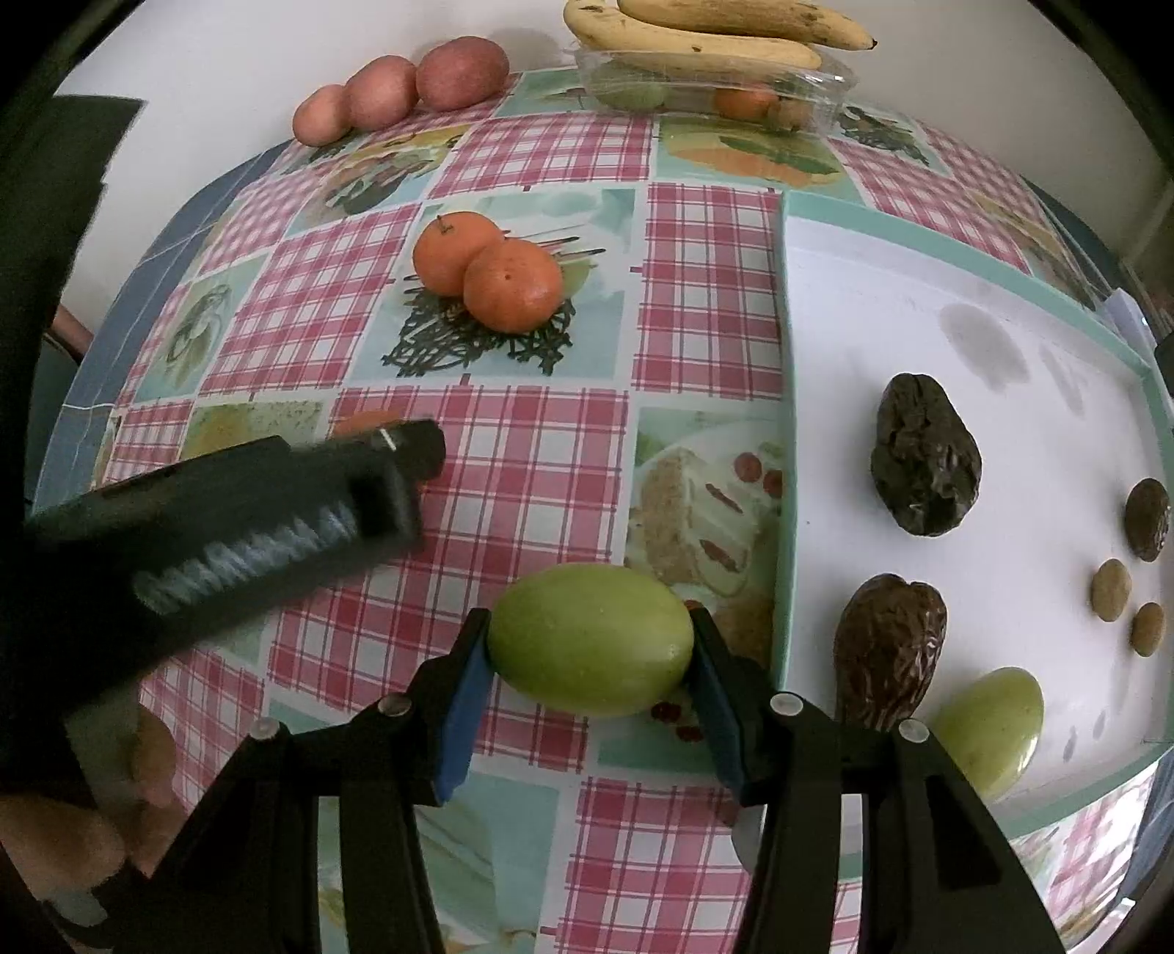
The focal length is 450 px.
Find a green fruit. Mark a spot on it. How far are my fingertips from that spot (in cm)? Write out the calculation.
Where the fingertips would meet: pixel (588, 628), depth ≈ 12.9 cm
Green fruit: pixel (585, 637), depth ≈ 9.2 cm
Ahead = object depth - fingertip depth = 9.2 - 12.9 = -3.7 cm
Right of the fingertips ≈ -0.1 cm
Down from the fingertips ≈ -0.9 cm
Straight-line distance = sqrt(ahead^2 + right^2 + down^2) = sqrt((-3.7)^2 + (-0.1)^2 + (-0.9)^2) = 3.8 cm
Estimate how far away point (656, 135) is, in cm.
19.6
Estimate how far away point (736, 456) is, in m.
0.137
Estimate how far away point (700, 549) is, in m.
0.131
